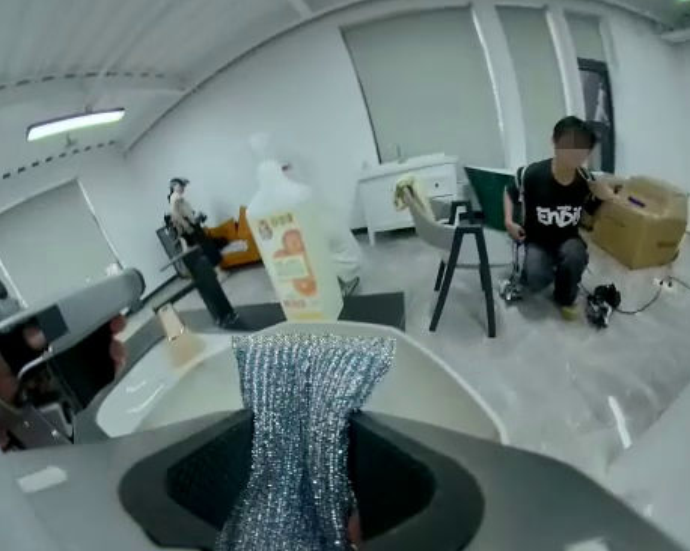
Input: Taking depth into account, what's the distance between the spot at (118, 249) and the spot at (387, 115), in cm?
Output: 437.5 centimetres
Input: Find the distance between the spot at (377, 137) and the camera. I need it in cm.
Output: 252.7 centimetres
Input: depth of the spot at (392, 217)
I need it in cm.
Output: 244.2 centimetres
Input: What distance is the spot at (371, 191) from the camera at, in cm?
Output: 233.7 centimetres
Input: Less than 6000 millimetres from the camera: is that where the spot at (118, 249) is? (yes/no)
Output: yes
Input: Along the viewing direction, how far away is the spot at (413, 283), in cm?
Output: 177.4 centimetres
